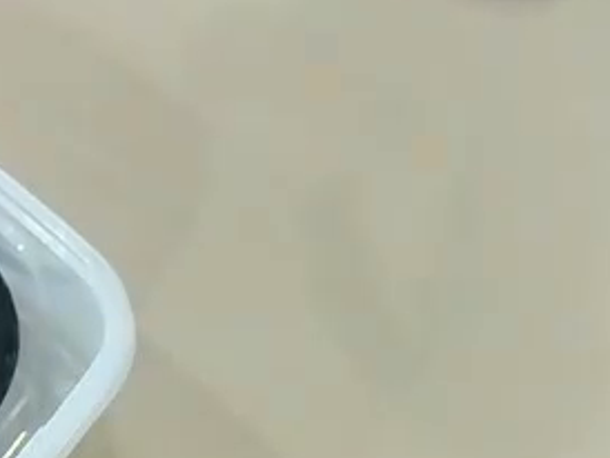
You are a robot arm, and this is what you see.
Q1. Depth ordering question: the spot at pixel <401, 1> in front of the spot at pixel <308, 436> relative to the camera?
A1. nope

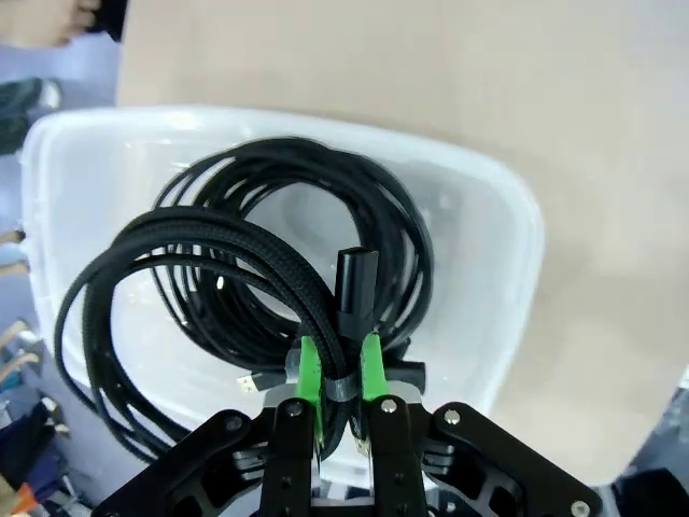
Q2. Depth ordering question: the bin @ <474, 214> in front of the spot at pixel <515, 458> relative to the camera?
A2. nope

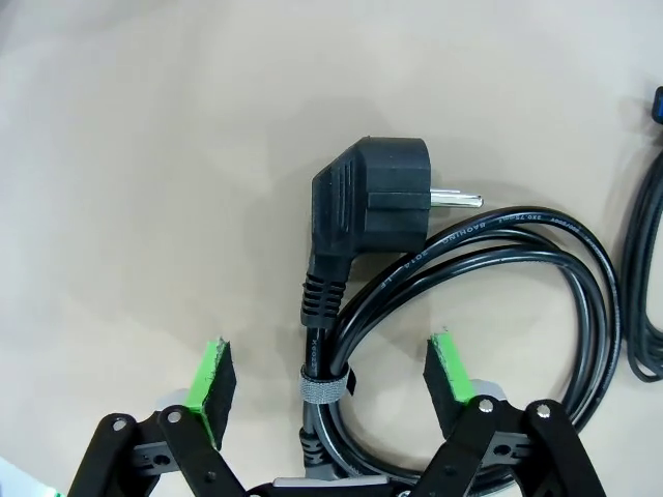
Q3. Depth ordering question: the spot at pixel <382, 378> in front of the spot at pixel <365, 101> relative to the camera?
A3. nope

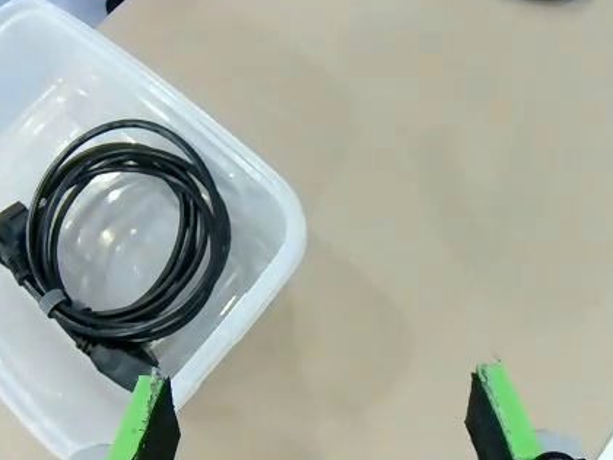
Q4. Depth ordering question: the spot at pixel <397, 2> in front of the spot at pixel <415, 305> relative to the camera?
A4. nope

